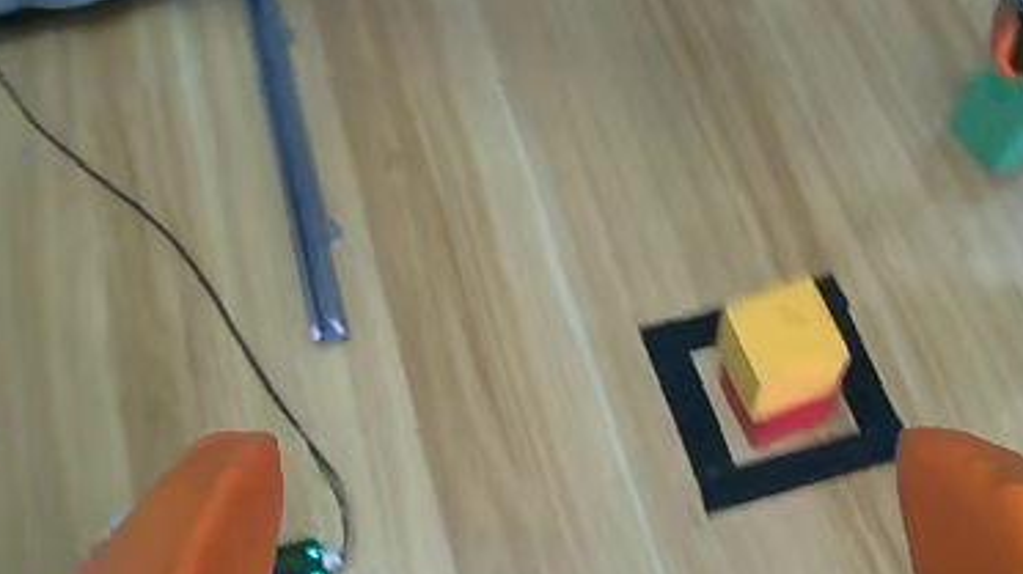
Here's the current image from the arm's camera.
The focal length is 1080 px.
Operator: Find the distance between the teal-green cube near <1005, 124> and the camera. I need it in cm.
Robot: Depth: 53.1 centimeters.
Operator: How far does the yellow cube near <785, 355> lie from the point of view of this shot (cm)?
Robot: It's 44.5 centimeters away.
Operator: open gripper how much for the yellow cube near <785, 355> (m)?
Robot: roughly 0.053 meters
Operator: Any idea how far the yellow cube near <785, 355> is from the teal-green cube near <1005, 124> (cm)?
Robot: ~19.5 centimeters
